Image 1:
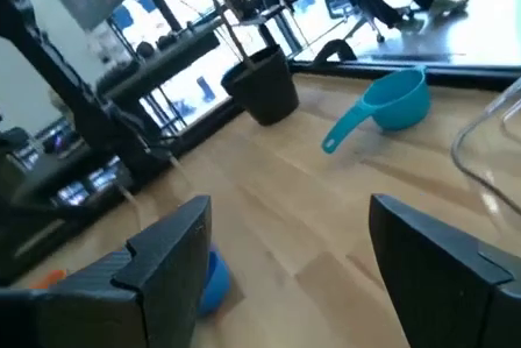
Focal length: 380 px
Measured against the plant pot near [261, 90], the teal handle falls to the right in the image.
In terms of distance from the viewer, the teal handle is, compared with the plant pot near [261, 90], closer.
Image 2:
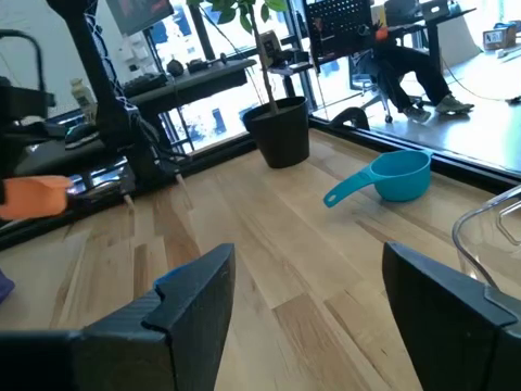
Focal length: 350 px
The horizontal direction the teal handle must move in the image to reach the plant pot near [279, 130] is left.
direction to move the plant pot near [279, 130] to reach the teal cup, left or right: right
